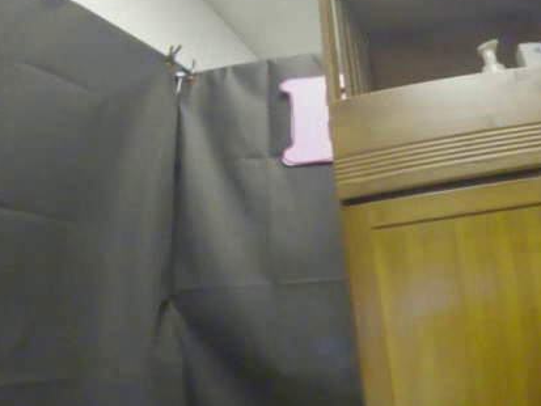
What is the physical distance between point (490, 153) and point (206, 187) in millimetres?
968

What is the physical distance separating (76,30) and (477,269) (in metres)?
1.318

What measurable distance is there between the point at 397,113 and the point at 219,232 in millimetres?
837

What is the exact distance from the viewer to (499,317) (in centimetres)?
41.2

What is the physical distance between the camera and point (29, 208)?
923mm

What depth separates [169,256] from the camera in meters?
1.263

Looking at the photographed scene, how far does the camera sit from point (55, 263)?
3.067ft

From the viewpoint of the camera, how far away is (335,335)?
108.7 centimetres

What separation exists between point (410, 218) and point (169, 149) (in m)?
1.048

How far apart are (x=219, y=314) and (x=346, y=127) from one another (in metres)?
0.855

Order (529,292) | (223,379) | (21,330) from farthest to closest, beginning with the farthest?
1. (223,379)
2. (21,330)
3. (529,292)

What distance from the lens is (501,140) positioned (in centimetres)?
45.0

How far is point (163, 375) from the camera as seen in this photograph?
108.4 centimetres

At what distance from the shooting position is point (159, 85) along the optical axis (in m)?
1.405

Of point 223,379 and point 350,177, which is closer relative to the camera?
point 350,177

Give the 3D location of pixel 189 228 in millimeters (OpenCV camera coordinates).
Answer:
(-255, 86, 1284)

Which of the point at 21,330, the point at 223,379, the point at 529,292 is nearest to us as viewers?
the point at 529,292

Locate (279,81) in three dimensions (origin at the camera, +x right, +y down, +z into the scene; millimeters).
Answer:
(16, -458, 1352)

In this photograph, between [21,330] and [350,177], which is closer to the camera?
[350,177]

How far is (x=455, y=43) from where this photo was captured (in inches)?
34.63

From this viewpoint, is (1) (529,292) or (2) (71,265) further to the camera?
(2) (71,265)

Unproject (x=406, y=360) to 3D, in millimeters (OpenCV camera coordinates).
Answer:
(156, 216, 448)

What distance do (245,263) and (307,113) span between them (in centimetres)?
56.4
